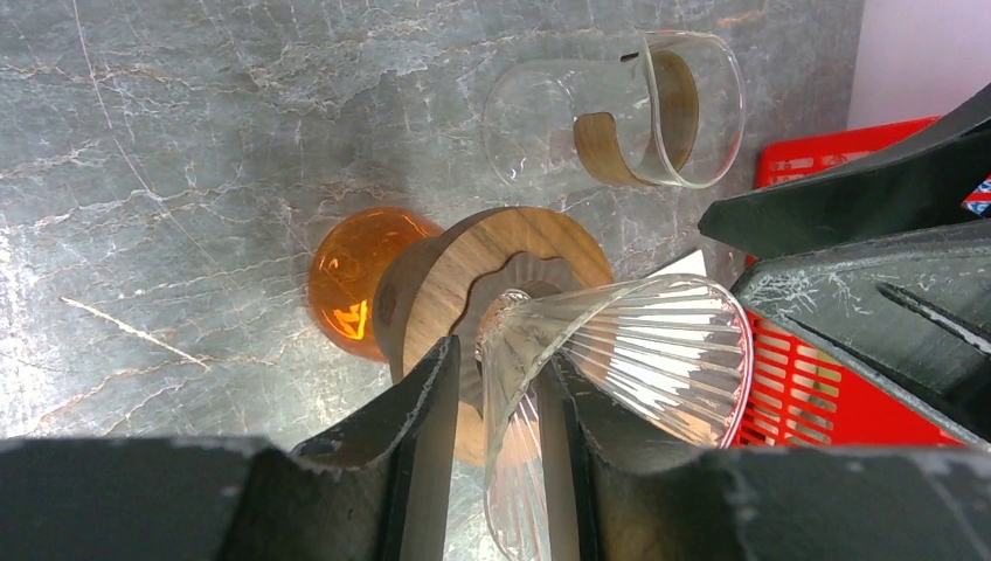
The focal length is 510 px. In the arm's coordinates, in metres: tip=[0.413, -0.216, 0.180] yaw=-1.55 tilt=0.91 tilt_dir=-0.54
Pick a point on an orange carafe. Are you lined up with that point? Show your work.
Orange carafe: at (369, 239)
Where the gripper would land if lowered straight down: (396, 305)
Gap right in the image ≈ 0.021 m (measured parallel to the ground, though from here the point appears left of the landing spot)
Gap up in the image ≈ 0.023 m
Image right, in the arm's axes = (cos(yaw), sin(yaw)) = (cos(-1.55), sin(-1.55)) = (0.021, -1.000)
Image up, in the arm's axes = (-sin(yaw), cos(yaw)) = (1.000, 0.021)
Move = gap right × image right + gap up × image up = 0.021 × (0.021, -1.000) + 0.023 × (1.000, 0.021) = (0.023, -0.021) m
Target = tip + move = (0.413, -0.216) + (0.023, -0.021) = (0.436, -0.237) m
Length of the move = √(0.023² + (-0.021)²) = 0.031 m
Lined up (within 0.02 m)? 0.031 ≥ 0.02, so no
